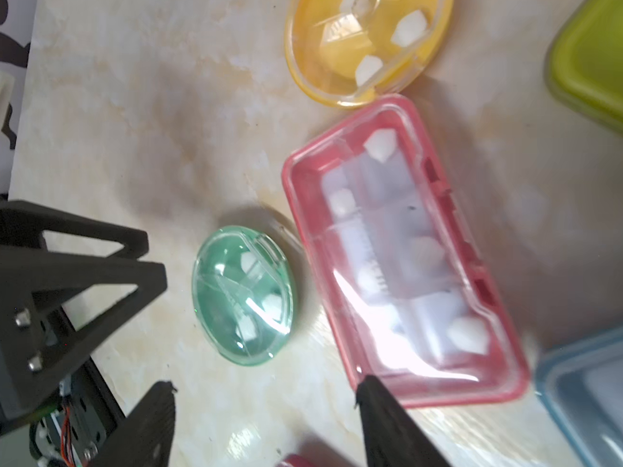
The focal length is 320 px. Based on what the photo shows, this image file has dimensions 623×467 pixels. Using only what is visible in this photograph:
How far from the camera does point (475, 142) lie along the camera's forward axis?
0.142 metres

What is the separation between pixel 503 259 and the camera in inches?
5.50

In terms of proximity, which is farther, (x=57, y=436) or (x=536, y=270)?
(x=57, y=436)

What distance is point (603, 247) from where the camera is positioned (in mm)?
127

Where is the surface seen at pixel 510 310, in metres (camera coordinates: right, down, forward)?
(0.076, 0.028, 0.140)

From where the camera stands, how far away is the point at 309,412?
0.611ft

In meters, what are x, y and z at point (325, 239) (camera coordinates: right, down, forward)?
(0.006, 0.002, 0.159)

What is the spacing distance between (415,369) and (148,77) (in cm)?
26.6

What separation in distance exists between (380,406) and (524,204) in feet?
0.313

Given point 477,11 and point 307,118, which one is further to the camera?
point 307,118

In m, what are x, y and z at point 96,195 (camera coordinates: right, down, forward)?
(-0.214, -0.035, 0.291)

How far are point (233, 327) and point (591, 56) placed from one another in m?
0.192

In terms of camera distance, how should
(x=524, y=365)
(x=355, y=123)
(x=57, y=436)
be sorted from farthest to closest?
(x=57, y=436), (x=355, y=123), (x=524, y=365)

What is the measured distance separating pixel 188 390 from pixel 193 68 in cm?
22.3

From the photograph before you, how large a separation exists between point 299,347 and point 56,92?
15.17 inches

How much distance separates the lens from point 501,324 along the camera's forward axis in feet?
0.416

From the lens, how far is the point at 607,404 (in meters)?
0.114

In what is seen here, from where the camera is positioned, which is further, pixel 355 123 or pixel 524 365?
pixel 355 123

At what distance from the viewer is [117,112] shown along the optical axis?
268mm

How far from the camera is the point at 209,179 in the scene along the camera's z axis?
0.216 metres

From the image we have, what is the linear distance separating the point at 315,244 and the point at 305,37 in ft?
0.323

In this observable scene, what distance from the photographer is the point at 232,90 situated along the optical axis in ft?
0.662

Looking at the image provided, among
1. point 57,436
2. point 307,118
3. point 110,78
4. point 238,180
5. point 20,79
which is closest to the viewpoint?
point 307,118
